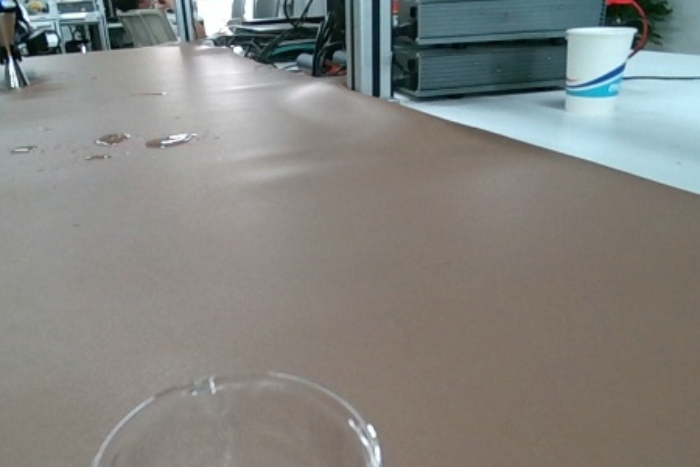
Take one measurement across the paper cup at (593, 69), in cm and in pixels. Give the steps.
Physical span ≈ 5.7 cm
Opposite edges: (567, 69), (624, 71)
Span in pixels = sqrt((624 - 567)^2 + (71 - 69)^2) = 57 px
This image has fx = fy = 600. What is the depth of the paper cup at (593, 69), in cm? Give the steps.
Distance = focal length * physical span / span in pixels = 600 * 5.7 / 57 = 60.0 cm
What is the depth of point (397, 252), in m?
0.321
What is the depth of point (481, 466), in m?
0.178
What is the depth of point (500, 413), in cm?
19.9
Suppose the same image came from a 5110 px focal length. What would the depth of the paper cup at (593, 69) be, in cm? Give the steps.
Distance = focal length * physical span / span in pixels = 5110 * 5.7 / 57 = 511.0 cm
